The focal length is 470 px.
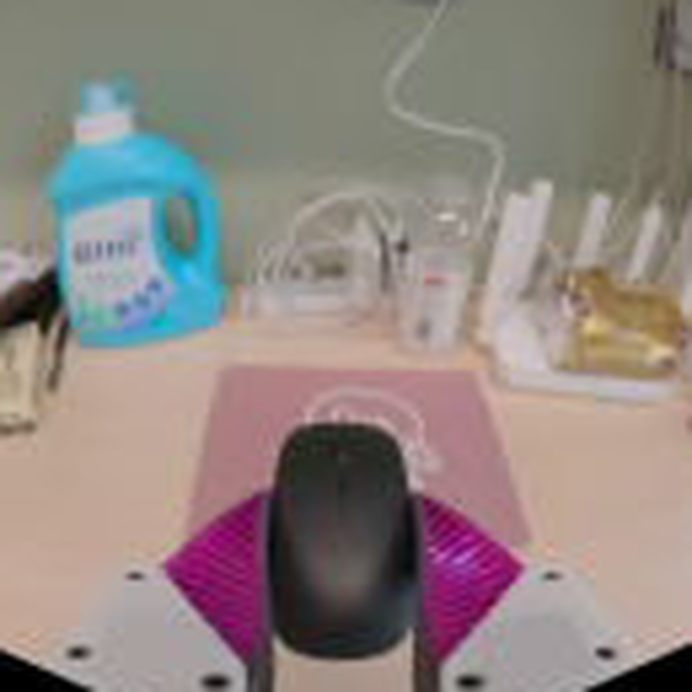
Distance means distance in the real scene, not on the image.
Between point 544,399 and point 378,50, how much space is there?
1.344 feet

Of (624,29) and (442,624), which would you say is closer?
(442,624)

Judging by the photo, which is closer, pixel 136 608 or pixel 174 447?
pixel 136 608

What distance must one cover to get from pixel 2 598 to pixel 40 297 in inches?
14.51

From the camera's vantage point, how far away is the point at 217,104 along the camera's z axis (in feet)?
1.488

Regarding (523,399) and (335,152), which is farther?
(335,152)

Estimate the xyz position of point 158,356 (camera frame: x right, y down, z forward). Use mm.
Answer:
(-198, 13, 469)

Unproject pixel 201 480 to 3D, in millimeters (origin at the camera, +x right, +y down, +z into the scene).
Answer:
(-115, 108, 354)

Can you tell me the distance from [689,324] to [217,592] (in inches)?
19.67

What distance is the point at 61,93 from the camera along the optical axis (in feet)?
1.360

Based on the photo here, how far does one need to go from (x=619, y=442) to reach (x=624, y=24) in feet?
1.626

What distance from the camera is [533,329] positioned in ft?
1.625

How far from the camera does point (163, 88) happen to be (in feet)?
1.422

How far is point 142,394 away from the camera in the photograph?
0.424 metres

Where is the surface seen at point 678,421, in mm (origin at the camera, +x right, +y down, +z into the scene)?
(381, 90, 432)

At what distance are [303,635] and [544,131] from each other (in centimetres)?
55.9

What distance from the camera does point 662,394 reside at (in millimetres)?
439

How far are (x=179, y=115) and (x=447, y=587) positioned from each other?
51.9 cm

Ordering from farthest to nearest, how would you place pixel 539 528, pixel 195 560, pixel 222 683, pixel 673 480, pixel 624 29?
1. pixel 624 29
2. pixel 673 480
3. pixel 539 528
4. pixel 195 560
5. pixel 222 683

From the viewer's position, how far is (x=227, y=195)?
0.520 m

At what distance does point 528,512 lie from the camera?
34.7cm

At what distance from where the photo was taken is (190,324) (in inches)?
19.48

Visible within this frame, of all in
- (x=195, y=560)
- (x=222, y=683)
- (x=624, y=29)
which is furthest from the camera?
(x=624, y=29)
